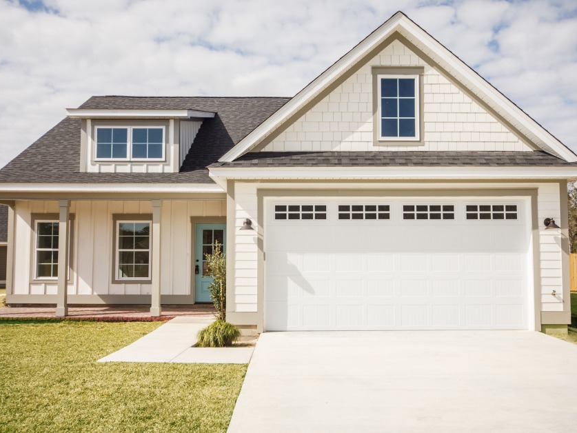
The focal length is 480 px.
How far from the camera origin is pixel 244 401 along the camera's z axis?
5.10m

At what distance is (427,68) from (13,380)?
8.69 m

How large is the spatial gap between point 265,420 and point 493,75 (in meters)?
15.6

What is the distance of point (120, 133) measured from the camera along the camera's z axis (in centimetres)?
1309

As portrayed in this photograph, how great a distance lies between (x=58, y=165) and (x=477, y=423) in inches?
473

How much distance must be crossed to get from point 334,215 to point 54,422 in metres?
5.91

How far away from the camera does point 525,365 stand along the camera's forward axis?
6.51 m

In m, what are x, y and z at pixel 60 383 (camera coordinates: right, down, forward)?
(-2.77, 2.03, 5.93)

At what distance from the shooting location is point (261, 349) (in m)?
7.59

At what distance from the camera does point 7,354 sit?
7770 millimetres

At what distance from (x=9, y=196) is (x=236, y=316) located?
6.51 metres

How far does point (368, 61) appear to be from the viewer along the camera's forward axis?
9.58 m

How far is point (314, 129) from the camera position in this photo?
374 inches

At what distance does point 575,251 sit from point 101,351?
33.9 meters

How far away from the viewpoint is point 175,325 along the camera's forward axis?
33.5 feet

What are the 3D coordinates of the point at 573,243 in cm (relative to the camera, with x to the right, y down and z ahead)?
(2012, 191, 3380)

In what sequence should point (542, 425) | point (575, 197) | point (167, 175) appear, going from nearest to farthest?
point (542, 425) < point (167, 175) < point (575, 197)

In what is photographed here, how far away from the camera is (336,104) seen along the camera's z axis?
952 cm

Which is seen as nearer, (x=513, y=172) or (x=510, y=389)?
(x=510, y=389)

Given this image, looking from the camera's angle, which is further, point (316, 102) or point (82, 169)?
point (82, 169)

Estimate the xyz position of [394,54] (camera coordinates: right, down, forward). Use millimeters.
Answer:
(2123, -3231, 9642)

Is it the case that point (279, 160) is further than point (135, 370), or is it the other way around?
point (279, 160)

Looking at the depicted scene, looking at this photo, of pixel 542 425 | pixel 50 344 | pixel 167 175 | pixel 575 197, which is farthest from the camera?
pixel 575 197
